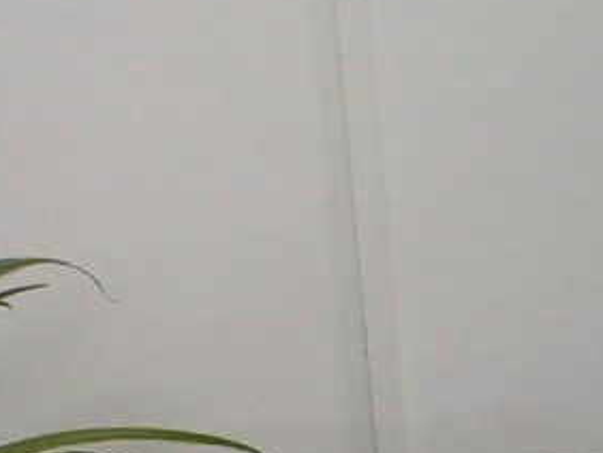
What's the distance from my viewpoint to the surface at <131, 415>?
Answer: It's about 92.3 cm away.
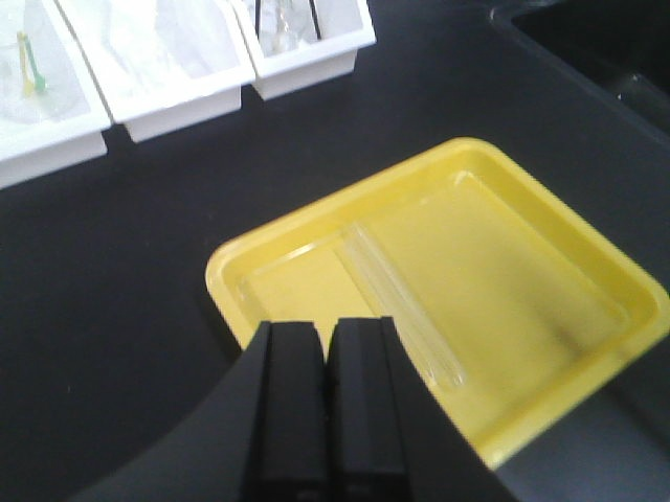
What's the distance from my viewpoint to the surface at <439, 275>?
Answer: It's about 48.3 cm away.
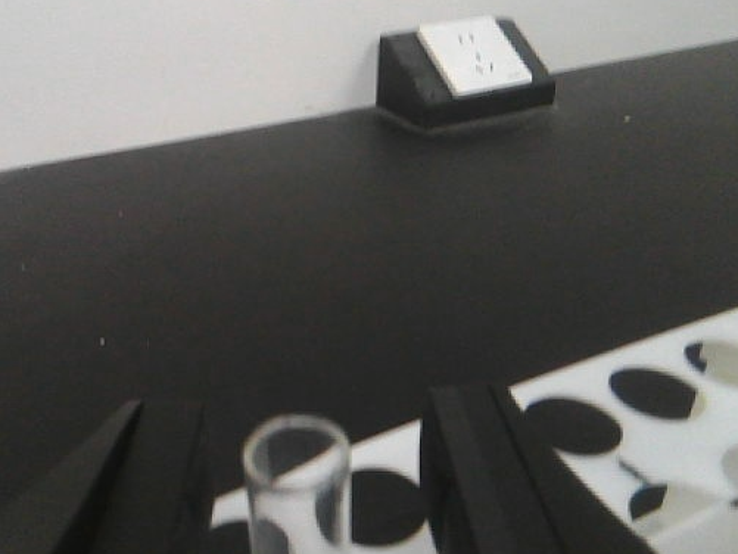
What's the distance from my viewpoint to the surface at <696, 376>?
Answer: It's about 20.9 cm away.
